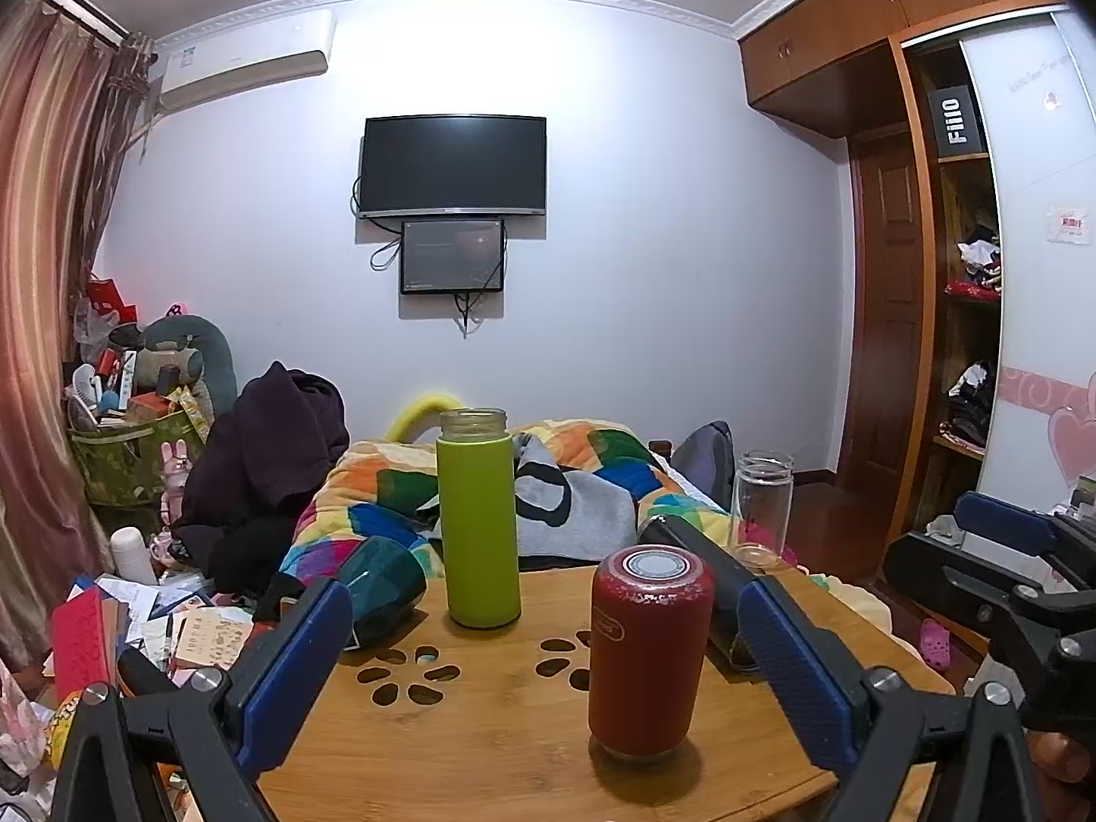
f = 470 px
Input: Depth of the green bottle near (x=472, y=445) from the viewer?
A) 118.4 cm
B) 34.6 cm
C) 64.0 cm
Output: B
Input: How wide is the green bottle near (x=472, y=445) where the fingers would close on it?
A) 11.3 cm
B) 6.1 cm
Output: B
